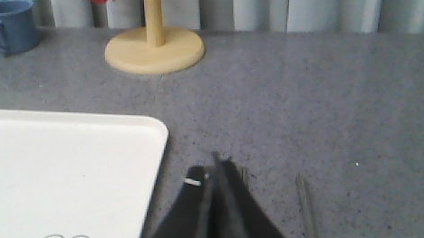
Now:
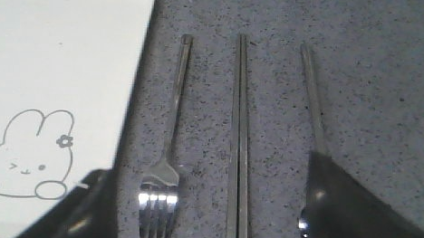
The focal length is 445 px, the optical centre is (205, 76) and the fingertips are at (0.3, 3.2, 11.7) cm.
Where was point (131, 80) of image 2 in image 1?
[145, 207]
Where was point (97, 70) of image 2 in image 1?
[114, 199]
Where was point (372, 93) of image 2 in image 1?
[362, 221]
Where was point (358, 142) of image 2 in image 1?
out of view
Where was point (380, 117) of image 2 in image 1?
out of view
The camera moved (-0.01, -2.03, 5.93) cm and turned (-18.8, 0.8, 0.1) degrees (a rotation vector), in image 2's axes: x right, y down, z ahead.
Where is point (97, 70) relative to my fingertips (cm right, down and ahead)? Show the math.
Same point in image 1: (114, 199)
Lens distortion: small
With the camera's turn undone = (114, 199) rotated by (18.8, -0.8, -0.1) degrees = (111, 50)
Parallax in y = 50 − 70 = -20 px
Pixels from centre = 50 − 76 = -26 px
Depth = (focal length × move down − pixels from centre × move ahead) ÷ parallax = (445 × (-2.03) − (-26) × 5.93) ÷ (-20) = (-903.35 − (-154.18)) ÷ (-20) = -749.17 ÷ (-20) = 37.5 cm
Right of the camera = (x − centre x) × depth ÷ focal length = (97 − 205) × 37.5 ÷ 445 = -9.1 cm
Down from the camera = (y − centre y) × depth ÷ focal length = (70 − 76) × 37.5 ÷ 445 = -0.5 cm
Offset = (right, down, depth) − fingertips = (-9.1, -0.5, 37.5) − (0.3, 3.2, 11.7) = (-9.4, -3.7, 25.8) cm
Between the fingers? no
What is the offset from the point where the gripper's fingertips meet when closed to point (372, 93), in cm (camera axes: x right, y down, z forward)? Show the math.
Same point in image 1: (362, 221)
Lens distortion: small
With the camera's turn undone = (362, 221) rotated by (18.8, -0.8, -0.1) degrees = (348, 70)
Parallax in x = 348 − 372 = -24 px
Pixels from centre = 348 − 205 = 143 px
Depth = (focal length × move right − pixels from centre × move ahead) ÷ parallax = (445 × (-0.01) − 143 × 5.93) ÷ (-24) = (-4.45 − 847.99) ÷ (-24) = -852.44 ÷ (-24) = 35.5 cm
Right of the camera = (x − centre x) × depth ÷ focal length = (372 − 205) × 35.5 ÷ 445 = 13.3 cm
Down from the camera = (y − centre y) × depth ÷ focal length = (93 − 76) × 35.5 ÷ 445 = 1.4 cm
Offset = (right, down, depth) − fingertips = (13.3, 1.4, 35.5) − (0.3, 3.2, 11.7) = (13.0, -1.8, 23.8) cm
Between the fingers? no
